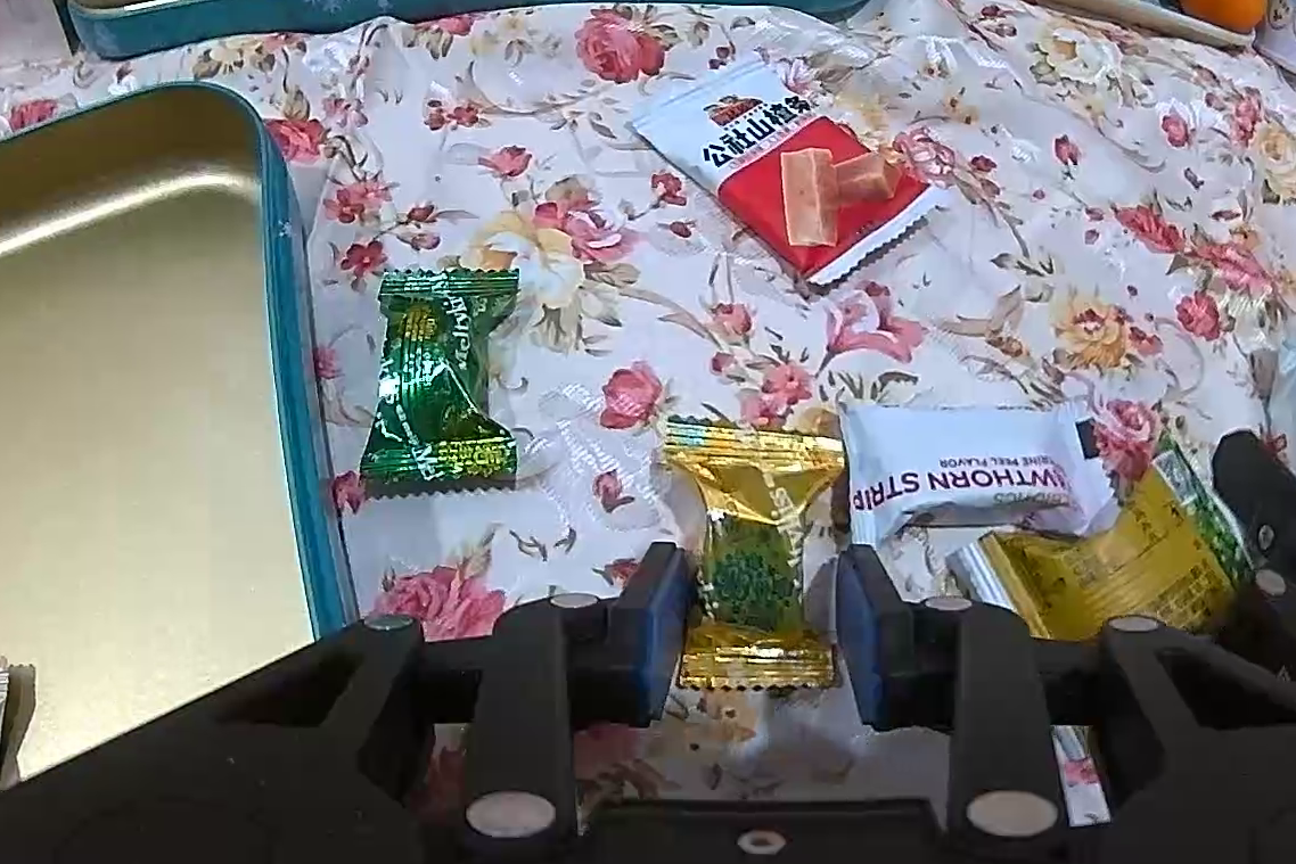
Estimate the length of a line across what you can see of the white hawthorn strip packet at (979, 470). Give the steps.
Actual size ≈ 2.6 cm
Opposite edges: (974, 407), (984, 526)
Size in pixels = √((984 - 974)² + (526 - 407)²) = 119 px
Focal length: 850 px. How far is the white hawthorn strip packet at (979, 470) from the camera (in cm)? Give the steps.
Distance from the camera = focal length · actual size / size in pixels = 850 · 2.6 / 119 = 18.6 cm
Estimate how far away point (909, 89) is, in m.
0.248
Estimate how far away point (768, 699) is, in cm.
15.5
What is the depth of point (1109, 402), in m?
0.209
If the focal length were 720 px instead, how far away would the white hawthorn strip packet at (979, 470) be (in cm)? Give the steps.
Distance from the camera = focal length · actual size / size in pixels = 720 · 2.6 / 119 = 15.7 cm
